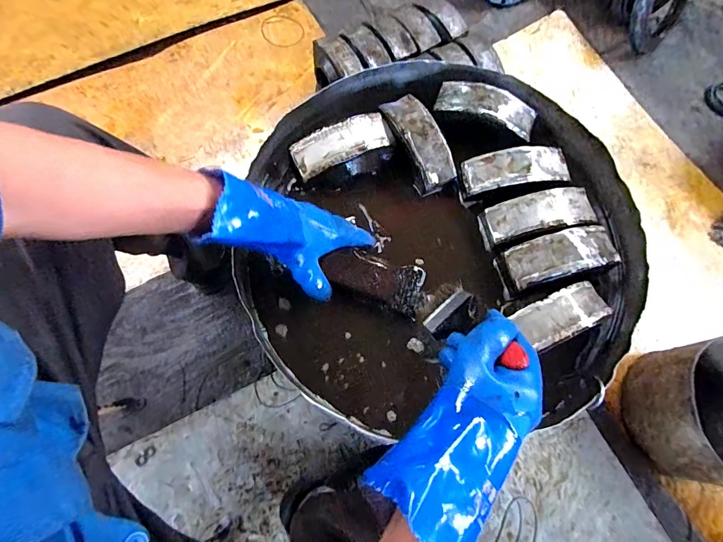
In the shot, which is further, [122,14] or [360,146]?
[122,14]

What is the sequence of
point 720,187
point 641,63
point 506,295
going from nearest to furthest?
1. point 506,295
2. point 720,187
3. point 641,63

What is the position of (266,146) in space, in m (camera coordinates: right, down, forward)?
(-0.140, -0.184, 0.568)

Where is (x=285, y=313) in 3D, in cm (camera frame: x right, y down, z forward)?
(-11.0, 6.1, 55.3)

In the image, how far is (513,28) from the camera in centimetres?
118.1

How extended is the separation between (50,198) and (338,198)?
36.7cm

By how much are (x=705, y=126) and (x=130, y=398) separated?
5.328ft

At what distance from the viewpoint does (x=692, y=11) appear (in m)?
1.23

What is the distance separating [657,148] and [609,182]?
0.69 metres

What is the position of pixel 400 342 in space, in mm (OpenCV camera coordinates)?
(55, 101, 543)

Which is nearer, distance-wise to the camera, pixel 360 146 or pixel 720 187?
pixel 360 146

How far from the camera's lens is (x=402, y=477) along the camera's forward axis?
11.08 inches

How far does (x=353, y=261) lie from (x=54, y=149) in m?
0.34

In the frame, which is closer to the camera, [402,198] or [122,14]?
[402,198]

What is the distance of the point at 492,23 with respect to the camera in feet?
3.90

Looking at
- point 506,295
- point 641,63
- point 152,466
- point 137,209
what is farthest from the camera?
point 641,63

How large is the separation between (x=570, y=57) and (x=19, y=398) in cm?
141.5

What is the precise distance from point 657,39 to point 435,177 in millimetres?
1125

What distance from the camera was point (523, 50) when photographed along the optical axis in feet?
3.68

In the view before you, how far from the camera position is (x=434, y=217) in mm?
614

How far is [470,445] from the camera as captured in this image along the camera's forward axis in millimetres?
296

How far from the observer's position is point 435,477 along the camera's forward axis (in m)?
0.28

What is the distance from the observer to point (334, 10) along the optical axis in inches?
47.86
